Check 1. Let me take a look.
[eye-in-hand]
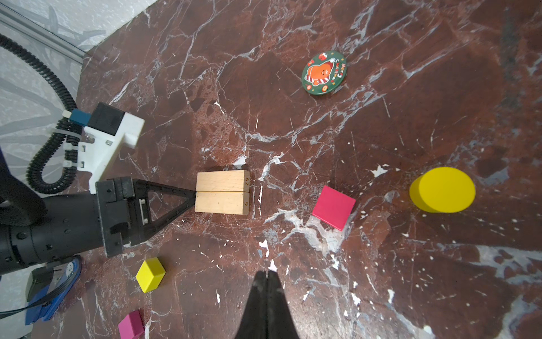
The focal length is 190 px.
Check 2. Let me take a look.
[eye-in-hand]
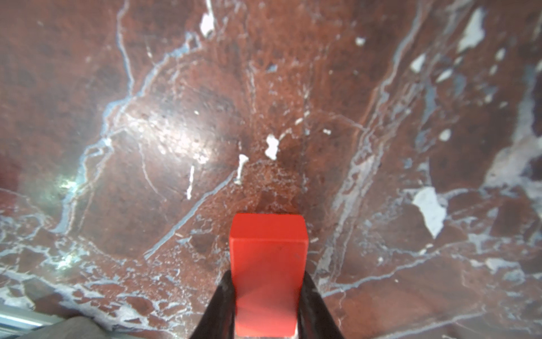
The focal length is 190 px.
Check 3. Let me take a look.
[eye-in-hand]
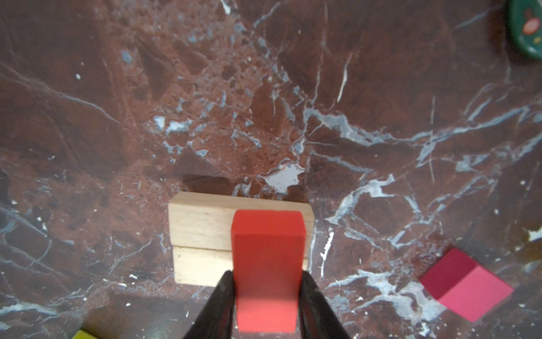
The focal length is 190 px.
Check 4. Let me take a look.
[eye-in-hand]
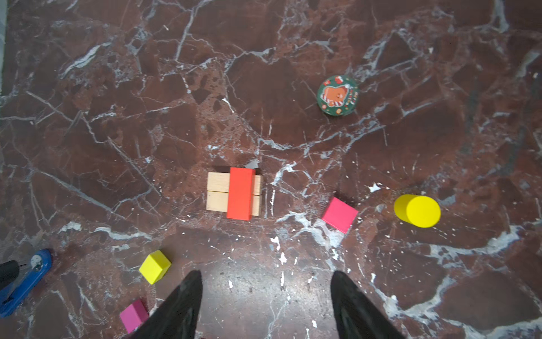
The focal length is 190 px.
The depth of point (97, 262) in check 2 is 9.8 cm.
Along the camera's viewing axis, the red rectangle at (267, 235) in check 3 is 7.5 cm out.
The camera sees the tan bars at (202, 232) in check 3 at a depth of 10.1 cm.
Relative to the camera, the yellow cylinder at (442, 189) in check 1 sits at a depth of 13.4 cm.
